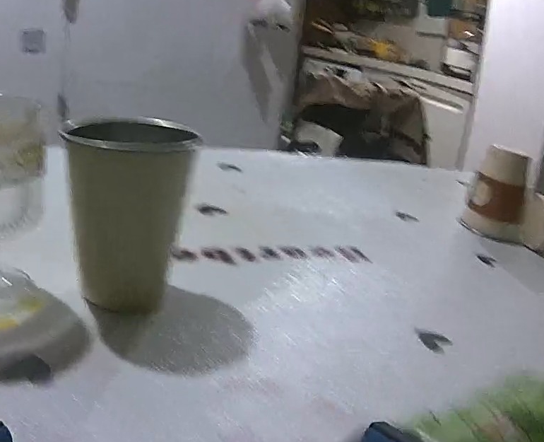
Which sits closer to the camera, the spot at pixel 1,355 or the tan metal cup @ 128,218, in this frame?
A. the spot at pixel 1,355
B. the tan metal cup @ 128,218
A
Is the table @ 294,324 nearer the camera than the spot at pixel 455,284 is?
A. No
B. Yes
B
Can you tell me whether the spot at pixel 27,354 or the spot at pixel 221,20 is closer to the camera?
A. the spot at pixel 27,354
B. the spot at pixel 221,20
A
Depth reading at the spot at pixel 10,298?
A. 0.144 m
B. 0.071 m
C. 0.035 m
D. 0.292 m
D
How far from the camera would you say the spot at pixel 203,215 is?
A. 0.783 m
B. 0.488 m
B
